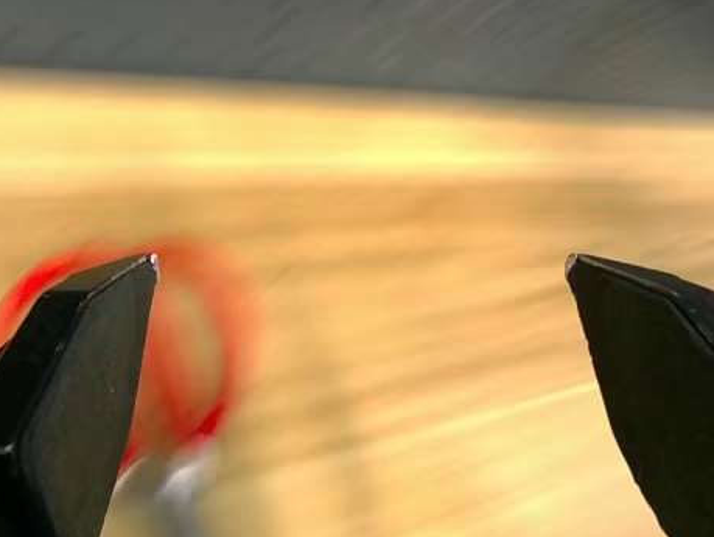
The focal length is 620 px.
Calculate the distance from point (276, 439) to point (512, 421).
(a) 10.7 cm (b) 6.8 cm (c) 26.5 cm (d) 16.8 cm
a
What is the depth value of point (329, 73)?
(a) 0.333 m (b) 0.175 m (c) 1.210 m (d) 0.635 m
a
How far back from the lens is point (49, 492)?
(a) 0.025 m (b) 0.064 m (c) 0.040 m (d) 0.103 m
b
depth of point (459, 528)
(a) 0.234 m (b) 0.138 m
a
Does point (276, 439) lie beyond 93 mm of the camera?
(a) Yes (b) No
a
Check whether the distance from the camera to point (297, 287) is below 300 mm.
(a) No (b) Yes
b
